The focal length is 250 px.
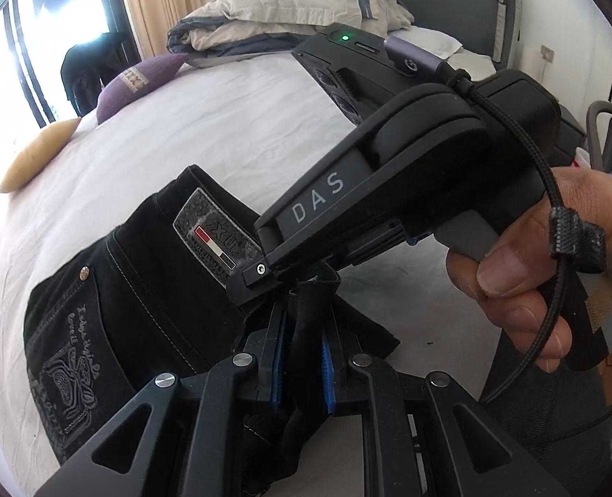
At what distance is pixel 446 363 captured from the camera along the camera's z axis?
13.8 cm

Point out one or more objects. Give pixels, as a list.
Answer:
- dark grey headboard (466, 1)

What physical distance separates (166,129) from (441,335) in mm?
491

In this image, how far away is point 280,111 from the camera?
0.348m

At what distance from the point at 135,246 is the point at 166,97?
60.6 centimetres

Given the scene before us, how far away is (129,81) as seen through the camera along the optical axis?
0.638 metres

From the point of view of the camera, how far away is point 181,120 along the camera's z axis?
38.7 cm

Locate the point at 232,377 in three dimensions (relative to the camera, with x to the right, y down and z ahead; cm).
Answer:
(-2.2, 3.9, 6.8)

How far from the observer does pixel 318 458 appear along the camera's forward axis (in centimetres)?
11.2

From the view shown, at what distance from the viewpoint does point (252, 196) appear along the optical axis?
23.2cm

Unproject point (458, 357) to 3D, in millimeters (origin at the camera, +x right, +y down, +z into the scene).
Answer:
(102, 73, 139)

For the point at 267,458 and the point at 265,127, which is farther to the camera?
the point at 265,127

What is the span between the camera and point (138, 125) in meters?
0.428

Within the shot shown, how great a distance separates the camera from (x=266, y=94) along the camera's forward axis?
15.92 inches

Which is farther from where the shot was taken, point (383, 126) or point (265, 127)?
point (265, 127)

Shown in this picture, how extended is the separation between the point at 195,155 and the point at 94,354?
0.262 m

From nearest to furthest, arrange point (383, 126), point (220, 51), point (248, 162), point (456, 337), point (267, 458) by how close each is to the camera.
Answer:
point (383, 126)
point (267, 458)
point (456, 337)
point (248, 162)
point (220, 51)

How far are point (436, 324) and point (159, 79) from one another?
1.118m
